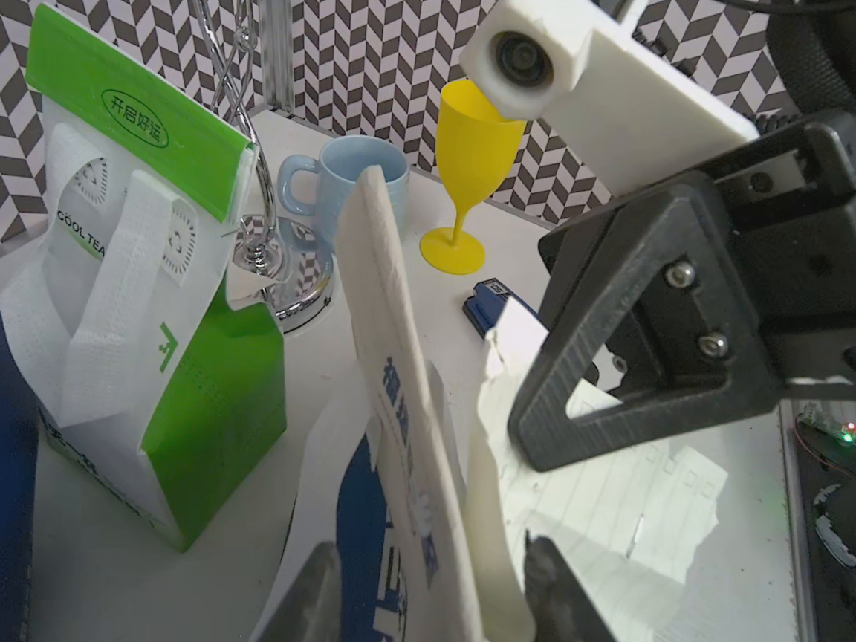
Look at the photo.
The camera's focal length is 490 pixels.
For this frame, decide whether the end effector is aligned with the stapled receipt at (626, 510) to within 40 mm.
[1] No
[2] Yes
[1] No
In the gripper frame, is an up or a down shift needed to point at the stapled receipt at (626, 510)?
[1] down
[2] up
[1] down
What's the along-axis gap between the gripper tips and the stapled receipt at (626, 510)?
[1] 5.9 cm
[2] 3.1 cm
[2] 3.1 cm
